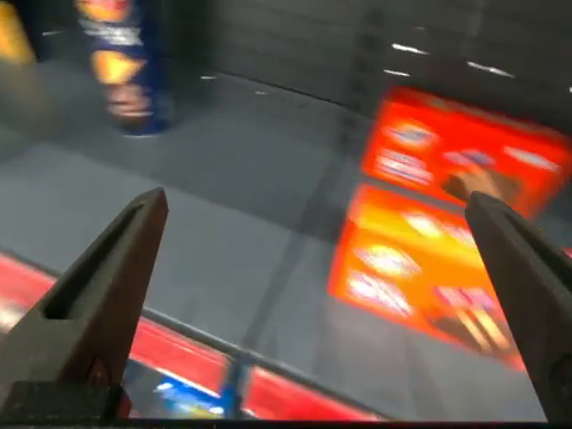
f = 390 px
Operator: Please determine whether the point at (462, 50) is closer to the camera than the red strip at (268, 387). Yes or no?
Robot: no
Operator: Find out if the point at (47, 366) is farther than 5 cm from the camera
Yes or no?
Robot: yes
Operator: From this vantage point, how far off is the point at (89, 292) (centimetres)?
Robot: 8.2 cm
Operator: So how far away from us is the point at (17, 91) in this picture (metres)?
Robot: 0.488 m
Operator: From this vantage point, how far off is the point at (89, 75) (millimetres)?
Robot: 521 mm
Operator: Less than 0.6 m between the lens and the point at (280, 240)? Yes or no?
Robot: yes
